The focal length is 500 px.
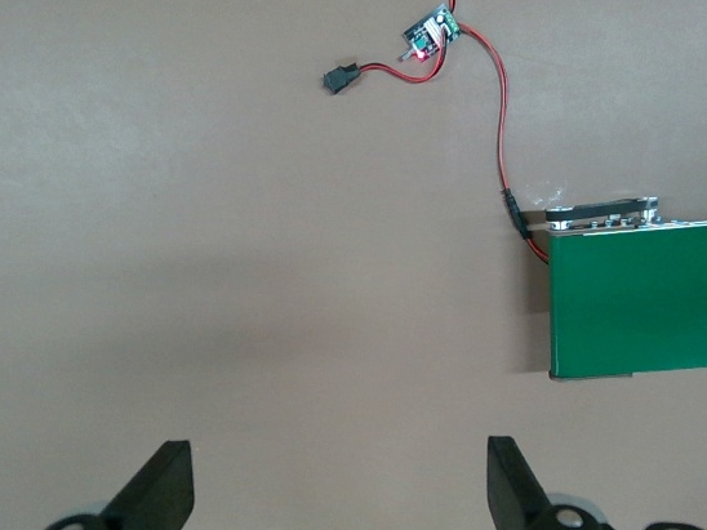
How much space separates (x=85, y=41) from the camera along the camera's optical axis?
53.4cm

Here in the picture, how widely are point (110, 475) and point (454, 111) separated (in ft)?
1.988

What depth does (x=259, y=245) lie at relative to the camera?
56.8 centimetres

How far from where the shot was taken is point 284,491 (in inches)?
24.82

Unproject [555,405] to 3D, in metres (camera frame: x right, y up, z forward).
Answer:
(0.241, -0.168, 0.586)

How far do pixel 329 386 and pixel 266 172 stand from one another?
259 millimetres

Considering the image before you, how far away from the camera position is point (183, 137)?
1.800ft

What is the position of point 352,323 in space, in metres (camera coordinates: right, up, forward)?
(0.000, -0.067, 0.580)

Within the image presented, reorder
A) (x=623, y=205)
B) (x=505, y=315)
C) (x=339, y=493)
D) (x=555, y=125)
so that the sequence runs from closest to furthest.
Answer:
(x=623, y=205), (x=555, y=125), (x=505, y=315), (x=339, y=493)

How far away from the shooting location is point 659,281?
0.479 metres

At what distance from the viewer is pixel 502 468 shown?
0.129m

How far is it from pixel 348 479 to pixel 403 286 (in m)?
0.255

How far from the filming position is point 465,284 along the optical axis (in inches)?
22.15

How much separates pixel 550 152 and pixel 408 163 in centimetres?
15.3

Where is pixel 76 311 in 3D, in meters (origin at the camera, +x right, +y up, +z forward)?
(-0.324, -0.054, 0.597)

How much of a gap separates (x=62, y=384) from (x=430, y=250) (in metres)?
0.471

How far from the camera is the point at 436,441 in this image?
1.983 feet

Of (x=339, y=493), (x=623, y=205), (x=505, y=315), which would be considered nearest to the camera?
(x=623, y=205)

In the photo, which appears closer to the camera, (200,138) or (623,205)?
(623,205)

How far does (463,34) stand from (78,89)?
0.415 meters

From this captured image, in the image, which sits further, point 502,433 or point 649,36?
point 502,433

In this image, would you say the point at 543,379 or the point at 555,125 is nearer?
the point at 555,125

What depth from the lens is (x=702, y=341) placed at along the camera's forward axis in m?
0.486
